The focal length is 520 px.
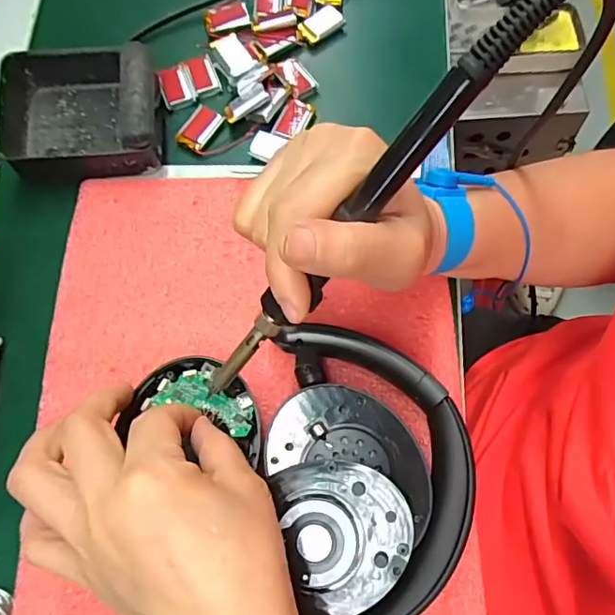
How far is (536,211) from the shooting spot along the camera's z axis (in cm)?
29.8

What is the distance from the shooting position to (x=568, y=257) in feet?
1.03

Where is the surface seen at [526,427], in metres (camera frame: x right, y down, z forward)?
(0.157, 0.086, 0.358)

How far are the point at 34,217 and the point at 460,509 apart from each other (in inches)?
12.22

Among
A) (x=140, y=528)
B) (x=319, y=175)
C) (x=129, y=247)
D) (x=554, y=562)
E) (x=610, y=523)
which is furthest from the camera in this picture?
(x=129, y=247)

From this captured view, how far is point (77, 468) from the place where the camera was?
203mm

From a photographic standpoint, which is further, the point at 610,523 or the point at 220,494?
the point at 610,523

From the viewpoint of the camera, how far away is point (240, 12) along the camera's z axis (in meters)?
0.40

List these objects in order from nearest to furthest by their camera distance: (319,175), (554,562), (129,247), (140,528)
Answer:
1. (140,528)
2. (319,175)
3. (554,562)
4. (129,247)

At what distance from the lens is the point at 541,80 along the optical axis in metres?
0.58

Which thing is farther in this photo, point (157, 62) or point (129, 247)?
point (157, 62)

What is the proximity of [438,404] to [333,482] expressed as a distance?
6.6 centimetres

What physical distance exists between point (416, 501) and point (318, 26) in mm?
337

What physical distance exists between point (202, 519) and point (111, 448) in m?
0.05

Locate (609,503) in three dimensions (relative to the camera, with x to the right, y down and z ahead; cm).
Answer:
(14.6, 9.5, 23.6)

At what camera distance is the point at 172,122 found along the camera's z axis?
0.38 m

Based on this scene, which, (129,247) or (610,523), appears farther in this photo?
(129,247)

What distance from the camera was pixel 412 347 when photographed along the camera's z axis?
0.966 feet

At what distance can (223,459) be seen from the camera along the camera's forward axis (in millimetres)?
227

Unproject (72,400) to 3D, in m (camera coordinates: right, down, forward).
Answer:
(-0.130, 0.053, 0.294)

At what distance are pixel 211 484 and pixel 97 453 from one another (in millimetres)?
48

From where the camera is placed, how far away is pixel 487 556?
33.5 centimetres

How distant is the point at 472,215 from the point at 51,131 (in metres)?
0.28
